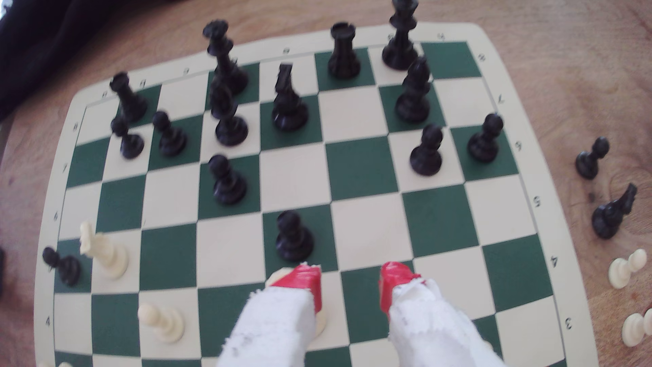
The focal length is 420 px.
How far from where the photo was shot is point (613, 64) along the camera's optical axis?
273mm

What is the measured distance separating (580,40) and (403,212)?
236 millimetres

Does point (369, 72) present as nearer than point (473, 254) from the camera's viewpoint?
No

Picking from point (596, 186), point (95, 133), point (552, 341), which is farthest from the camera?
point (95, 133)

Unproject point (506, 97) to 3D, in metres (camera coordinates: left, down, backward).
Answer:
(-0.109, -0.063, -0.253)

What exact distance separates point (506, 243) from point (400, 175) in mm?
69

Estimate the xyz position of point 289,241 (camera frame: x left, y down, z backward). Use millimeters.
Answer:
(25, 24, -198)

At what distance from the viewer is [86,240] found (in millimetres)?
175

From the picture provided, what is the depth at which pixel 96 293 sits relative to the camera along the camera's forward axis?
0.647ft

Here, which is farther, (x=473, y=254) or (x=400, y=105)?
(x=400, y=105)

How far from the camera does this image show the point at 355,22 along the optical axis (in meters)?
0.29

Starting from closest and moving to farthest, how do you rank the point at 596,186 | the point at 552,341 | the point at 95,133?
the point at 552,341, the point at 596,186, the point at 95,133

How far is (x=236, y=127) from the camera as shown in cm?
23.5

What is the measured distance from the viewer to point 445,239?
21.0cm

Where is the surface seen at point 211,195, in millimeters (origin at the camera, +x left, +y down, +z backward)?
(73, 2, -225)

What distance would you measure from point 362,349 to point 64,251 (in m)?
0.19

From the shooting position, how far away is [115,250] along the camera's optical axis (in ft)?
0.66

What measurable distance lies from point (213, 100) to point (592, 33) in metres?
0.33

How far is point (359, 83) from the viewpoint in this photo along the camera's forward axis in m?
0.26

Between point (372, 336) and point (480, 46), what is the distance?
0.703 ft

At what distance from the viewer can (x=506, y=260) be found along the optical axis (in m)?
0.20

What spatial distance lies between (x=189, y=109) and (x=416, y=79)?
0.477ft

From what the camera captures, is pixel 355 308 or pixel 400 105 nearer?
pixel 355 308
